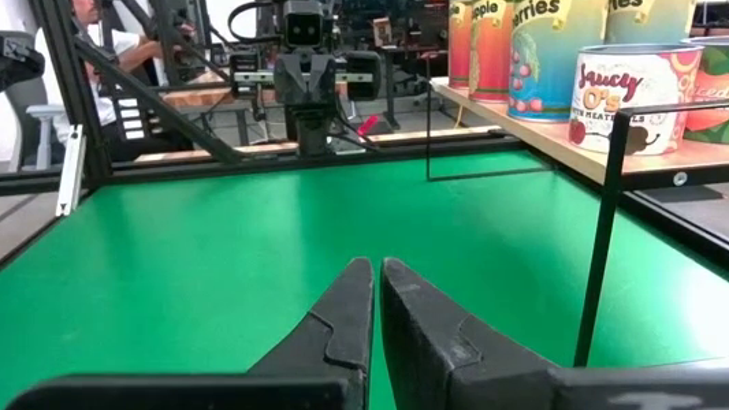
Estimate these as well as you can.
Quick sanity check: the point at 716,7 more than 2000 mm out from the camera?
Yep.
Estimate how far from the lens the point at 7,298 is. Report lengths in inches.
16.9 in.
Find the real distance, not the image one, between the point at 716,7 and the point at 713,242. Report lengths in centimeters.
350.9 cm.
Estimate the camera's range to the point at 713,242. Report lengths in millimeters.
431 mm.
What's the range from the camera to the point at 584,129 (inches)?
11.8 in.
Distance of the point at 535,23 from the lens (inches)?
14.0 in.
